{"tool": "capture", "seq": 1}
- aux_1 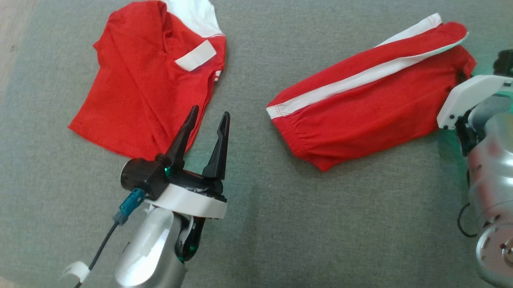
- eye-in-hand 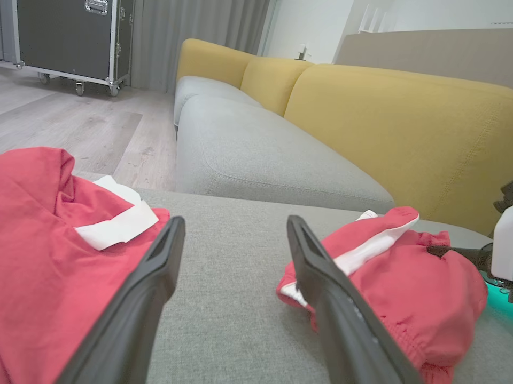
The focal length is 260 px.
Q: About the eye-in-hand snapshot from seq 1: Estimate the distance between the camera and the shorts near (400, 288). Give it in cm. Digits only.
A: 22.3
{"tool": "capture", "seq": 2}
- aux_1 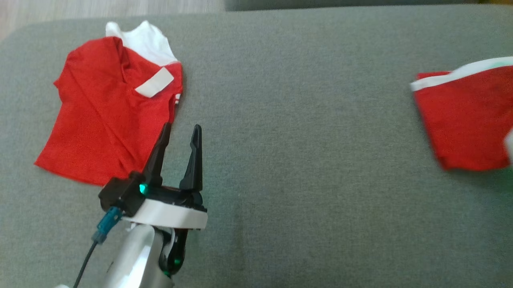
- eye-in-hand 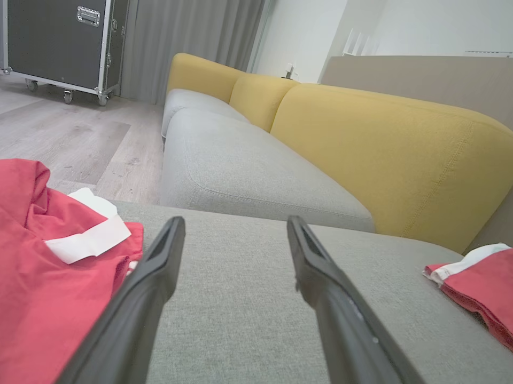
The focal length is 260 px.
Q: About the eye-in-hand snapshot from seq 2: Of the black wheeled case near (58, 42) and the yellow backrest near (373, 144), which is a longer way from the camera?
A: black wheeled case
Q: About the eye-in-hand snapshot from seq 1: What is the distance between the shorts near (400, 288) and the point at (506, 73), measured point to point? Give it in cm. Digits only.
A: 105.1
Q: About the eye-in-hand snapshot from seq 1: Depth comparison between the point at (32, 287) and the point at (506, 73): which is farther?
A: point at (506, 73)
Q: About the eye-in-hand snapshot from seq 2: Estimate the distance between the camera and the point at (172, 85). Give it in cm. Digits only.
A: 251.8
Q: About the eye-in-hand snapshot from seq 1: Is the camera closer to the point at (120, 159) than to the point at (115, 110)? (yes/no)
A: Yes
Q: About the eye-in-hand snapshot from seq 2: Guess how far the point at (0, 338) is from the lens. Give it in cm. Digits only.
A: 12.5
